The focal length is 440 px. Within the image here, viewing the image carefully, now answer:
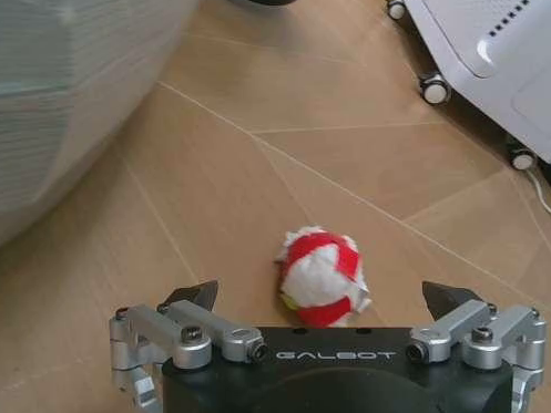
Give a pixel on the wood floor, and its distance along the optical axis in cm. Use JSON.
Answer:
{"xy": [284, 143], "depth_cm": 44.1}

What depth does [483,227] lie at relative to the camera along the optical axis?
2.031ft

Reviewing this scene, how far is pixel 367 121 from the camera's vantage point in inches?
23.99

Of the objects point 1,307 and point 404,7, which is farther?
point 404,7

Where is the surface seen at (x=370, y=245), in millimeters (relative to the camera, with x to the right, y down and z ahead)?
(92, 37, 415)

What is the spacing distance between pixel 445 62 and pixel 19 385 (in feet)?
2.845

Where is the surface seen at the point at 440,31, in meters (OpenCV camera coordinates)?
(0.359, -0.381, 0.909)

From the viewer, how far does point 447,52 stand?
847 millimetres

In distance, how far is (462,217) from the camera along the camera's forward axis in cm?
59.7

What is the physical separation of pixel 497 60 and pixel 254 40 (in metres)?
0.487

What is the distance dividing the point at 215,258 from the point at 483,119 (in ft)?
3.316

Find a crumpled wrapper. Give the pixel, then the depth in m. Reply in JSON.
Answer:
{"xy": [322, 276], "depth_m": 0.274}

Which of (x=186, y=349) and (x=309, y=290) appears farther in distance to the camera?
(x=309, y=290)

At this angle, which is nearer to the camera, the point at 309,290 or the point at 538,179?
the point at 309,290

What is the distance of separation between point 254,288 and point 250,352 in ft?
0.578

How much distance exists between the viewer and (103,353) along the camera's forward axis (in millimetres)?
220

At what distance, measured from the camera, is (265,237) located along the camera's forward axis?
0.337 m

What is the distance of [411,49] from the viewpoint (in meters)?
1.096

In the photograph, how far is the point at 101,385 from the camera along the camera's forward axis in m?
0.210
